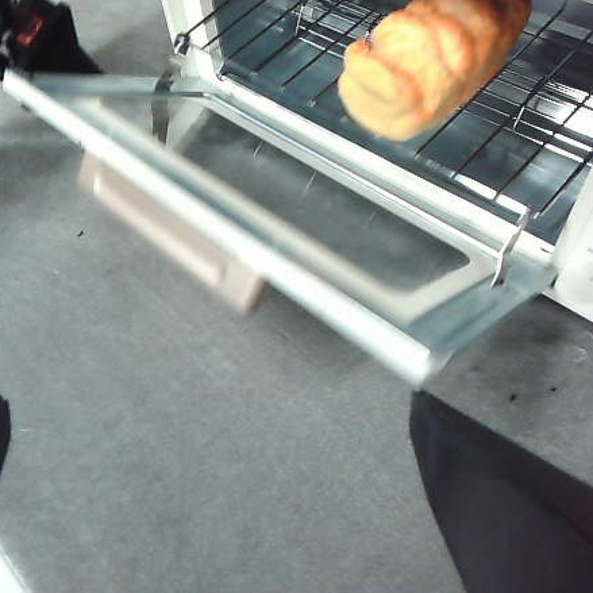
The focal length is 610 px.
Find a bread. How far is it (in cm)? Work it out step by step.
Position in the image: (436, 49)
Opposite edges: (404, 8), (470, 96)
Size in pixels = √((470 − 404)² + (96 − 8)²) = 110 px
Actual size ≈ 5.8 cm
Distance from the camera = focal length × actual size / size in pixels = 610 × 5.8 / 110 = 32.2 cm
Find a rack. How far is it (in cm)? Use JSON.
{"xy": [518, 147], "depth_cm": 41.3}
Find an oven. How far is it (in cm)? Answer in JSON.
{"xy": [233, 154], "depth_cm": 48.0}
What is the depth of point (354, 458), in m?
0.33
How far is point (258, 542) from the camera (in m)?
0.32
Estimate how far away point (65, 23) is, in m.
0.40
